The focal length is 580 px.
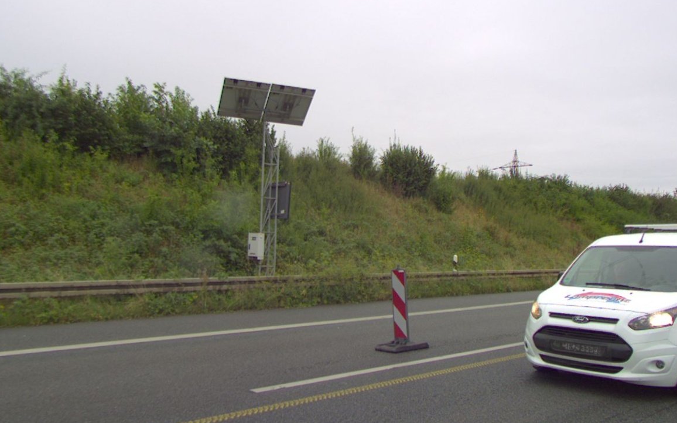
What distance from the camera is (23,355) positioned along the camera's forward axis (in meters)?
7.58

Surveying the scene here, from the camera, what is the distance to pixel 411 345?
28.4 ft

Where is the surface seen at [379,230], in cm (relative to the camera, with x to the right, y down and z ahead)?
(188, 85, 2686)

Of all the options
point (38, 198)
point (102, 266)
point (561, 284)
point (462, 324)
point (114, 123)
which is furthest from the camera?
point (114, 123)

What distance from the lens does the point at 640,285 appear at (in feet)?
22.3

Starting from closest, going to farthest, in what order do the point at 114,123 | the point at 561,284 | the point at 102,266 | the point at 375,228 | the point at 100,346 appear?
the point at 561,284 < the point at 100,346 < the point at 102,266 < the point at 114,123 < the point at 375,228

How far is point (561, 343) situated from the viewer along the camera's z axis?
6.42 m

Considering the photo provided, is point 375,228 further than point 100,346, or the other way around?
point 375,228

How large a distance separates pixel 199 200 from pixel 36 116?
6116mm

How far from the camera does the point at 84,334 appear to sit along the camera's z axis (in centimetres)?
957

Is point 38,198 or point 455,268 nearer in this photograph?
point 38,198

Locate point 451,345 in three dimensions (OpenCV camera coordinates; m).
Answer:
(1.73, 1.99, 8.93)

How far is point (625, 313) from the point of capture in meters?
6.11

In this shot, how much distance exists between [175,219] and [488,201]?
2531 cm

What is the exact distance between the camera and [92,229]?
1660 cm

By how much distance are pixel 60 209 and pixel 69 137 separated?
12.4 ft

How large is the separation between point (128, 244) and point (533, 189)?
117ft

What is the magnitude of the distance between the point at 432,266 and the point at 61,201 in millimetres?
12991

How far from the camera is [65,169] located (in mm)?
19796

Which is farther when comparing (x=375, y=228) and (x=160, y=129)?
(x=375, y=228)

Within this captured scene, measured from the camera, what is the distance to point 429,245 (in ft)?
86.3

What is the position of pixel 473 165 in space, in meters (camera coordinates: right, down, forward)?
(9.37, -3.02, 41.19)

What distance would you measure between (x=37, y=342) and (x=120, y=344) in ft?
4.26
